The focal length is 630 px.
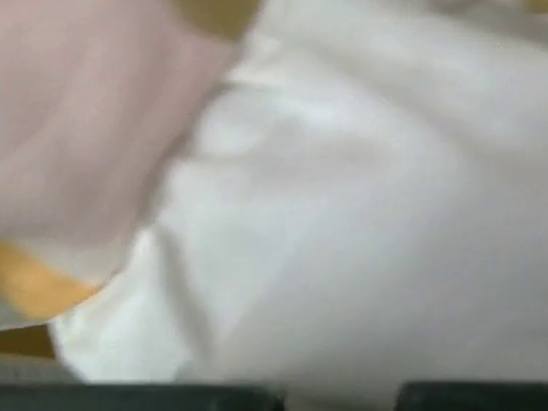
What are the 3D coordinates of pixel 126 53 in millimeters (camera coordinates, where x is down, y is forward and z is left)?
(-15, 64, 14)

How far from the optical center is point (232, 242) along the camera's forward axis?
0.230ft

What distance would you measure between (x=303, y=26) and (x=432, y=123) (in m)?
0.02

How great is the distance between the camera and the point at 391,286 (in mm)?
65

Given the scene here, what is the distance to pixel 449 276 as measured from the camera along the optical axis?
65 millimetres

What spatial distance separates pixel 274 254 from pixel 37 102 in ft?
0.09

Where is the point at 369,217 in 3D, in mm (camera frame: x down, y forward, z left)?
(1, 67, -10)

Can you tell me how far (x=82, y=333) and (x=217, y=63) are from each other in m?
0.04

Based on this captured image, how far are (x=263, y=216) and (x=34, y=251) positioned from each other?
2.5 cm

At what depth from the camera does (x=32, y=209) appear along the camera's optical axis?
65 mm

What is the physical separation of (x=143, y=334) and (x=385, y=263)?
2.8 cm

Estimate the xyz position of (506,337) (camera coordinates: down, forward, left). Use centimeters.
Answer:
(1.4, 6.4, -2.5)

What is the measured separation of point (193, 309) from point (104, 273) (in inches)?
0.46

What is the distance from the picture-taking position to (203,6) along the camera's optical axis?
2.65 inches

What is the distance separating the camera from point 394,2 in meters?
0.07

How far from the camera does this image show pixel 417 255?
65 mm

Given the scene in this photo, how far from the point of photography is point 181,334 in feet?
0.23

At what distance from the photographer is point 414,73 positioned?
0.229 ft
